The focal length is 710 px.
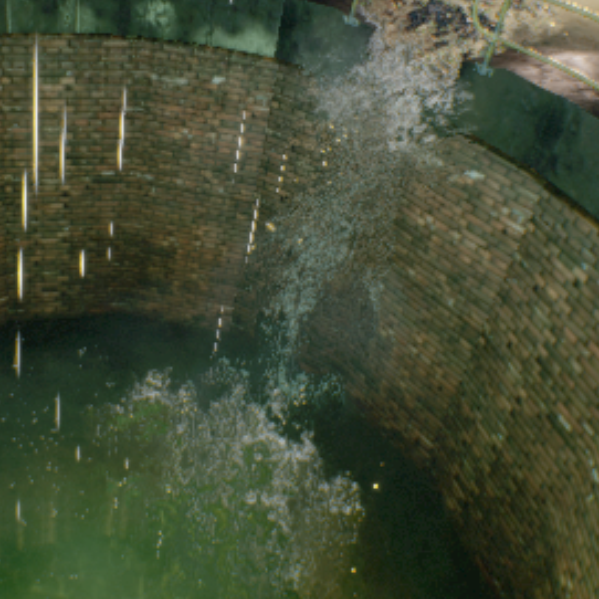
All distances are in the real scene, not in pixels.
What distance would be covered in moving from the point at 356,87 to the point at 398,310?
8.77ft

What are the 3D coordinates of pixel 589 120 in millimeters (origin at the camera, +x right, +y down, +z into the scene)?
(2265, -1458, 5743)

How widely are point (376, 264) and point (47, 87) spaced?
4.36m

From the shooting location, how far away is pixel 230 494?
12.3 metres

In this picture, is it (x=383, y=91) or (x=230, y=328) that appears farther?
(x=230, y=328)

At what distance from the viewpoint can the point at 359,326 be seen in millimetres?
9220

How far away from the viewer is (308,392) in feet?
33.9

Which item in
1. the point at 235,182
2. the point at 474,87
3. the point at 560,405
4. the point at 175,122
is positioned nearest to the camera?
the point at 474,87

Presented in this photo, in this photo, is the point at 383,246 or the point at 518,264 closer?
the point at 518,264

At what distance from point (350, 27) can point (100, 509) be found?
32.2ft

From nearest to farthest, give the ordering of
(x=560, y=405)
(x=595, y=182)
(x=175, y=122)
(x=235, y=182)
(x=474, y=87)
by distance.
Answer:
1. (x=595, y=182)
2. (x=474, y=87)
3. (x=560, y=405)
4. (x=175, y=122)
5. (x=235, y=182)

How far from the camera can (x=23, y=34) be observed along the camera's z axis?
6993 millimetres

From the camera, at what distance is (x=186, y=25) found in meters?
7.14

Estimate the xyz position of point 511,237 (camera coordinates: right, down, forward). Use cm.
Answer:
(202, -67, 717)

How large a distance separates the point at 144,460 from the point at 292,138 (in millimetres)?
6614

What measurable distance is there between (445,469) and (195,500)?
18.1 ft

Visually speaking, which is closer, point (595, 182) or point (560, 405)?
point (595, 182)

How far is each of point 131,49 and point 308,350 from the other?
463 cm

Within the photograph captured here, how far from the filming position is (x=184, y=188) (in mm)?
8822

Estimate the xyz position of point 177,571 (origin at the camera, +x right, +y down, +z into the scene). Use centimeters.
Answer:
(-225, 466, 1354)

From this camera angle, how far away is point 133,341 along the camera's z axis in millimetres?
10562

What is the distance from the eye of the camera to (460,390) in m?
8.36

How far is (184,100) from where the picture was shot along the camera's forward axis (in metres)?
8.02
